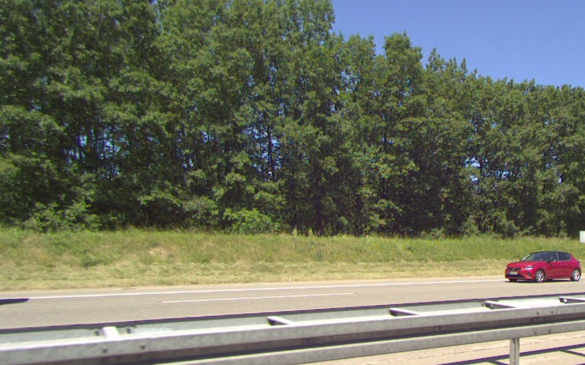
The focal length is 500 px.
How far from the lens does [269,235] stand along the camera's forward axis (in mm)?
27805

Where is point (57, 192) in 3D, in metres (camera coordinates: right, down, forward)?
(-14.00, 0.69, 32.38)

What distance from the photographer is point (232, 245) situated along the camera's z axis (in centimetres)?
2580

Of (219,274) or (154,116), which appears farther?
(154,116)

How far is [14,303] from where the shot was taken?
13498mm

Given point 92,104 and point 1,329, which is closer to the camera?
point 1,329

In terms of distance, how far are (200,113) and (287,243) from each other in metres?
15.0

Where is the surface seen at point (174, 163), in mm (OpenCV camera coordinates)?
(-8400, -1285, 38049)

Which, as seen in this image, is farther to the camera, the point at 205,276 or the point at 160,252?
the point at 160,252

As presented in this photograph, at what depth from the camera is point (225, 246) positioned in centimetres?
2551

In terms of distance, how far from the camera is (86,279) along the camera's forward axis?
20.8 meters

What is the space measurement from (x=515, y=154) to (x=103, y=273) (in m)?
40.1

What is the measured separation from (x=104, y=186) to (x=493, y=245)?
28.3 metres

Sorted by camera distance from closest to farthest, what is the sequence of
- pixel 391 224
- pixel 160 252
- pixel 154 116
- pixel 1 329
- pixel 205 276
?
pixel 1 329, pixel 205 276, pixel 160 252, pixel 154 116, pixel 391 224

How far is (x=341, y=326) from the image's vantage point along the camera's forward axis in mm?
3938

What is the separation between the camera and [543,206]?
5230 cm

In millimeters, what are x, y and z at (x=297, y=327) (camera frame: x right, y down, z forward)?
(39, 1064, 3745)

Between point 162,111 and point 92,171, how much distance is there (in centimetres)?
579

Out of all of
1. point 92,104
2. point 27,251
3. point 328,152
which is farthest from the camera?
point 328,152

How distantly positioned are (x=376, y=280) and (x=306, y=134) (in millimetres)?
20735

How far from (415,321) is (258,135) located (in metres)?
42.3

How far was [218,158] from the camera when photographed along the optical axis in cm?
3672

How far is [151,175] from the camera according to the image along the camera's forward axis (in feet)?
118
